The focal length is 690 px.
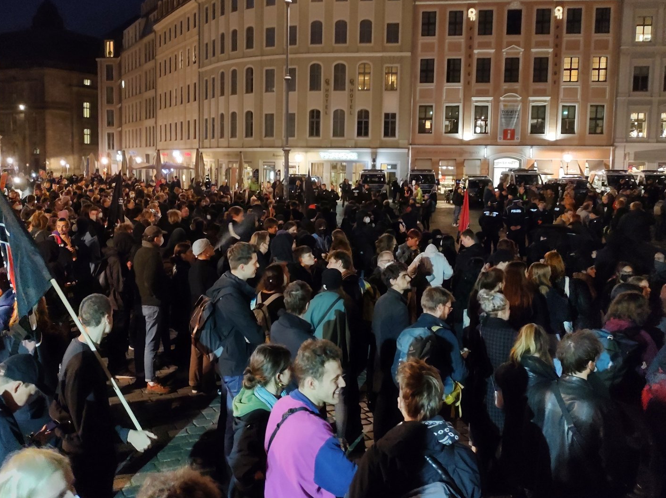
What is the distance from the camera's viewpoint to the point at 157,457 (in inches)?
240

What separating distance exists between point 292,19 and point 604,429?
4678 cm

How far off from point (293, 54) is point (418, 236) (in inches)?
1562

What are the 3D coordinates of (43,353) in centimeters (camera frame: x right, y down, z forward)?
(-220, 80, 511)

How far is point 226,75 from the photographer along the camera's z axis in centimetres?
5095

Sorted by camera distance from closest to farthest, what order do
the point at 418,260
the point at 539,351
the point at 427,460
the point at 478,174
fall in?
the point at 427,460 → the point at 539,351 → the point at 418,260 → the point at 478,174

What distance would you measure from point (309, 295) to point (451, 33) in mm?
43482

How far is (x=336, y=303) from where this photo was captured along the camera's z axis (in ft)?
19.7

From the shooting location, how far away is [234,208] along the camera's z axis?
10305mm

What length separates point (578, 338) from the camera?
4.16 meters

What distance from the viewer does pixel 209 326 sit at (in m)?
5.46

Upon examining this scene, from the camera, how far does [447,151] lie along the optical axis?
46971mm

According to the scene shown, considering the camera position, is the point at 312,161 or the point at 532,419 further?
the point at 312,161

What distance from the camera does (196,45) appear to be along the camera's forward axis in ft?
180

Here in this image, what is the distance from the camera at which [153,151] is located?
67139mm

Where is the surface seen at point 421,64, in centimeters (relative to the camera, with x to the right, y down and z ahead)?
(594, -1245, 4653)

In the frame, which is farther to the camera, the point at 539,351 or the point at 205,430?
the point at 205,430

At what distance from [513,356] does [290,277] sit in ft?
10.3

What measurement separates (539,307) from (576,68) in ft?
143

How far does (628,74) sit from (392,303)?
4606cm

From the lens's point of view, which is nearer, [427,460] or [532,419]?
[427,460]

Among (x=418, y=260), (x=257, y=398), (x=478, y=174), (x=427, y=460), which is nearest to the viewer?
(x=427, y=460)

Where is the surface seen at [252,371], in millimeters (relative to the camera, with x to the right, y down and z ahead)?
(-457, 688, 3859)
